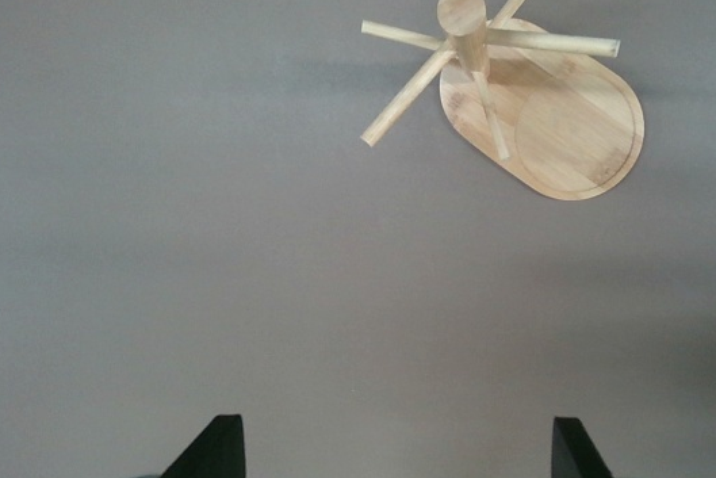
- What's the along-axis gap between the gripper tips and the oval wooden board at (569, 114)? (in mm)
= 382
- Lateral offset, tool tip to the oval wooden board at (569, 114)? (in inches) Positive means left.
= -5.9
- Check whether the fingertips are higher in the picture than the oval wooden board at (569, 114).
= no
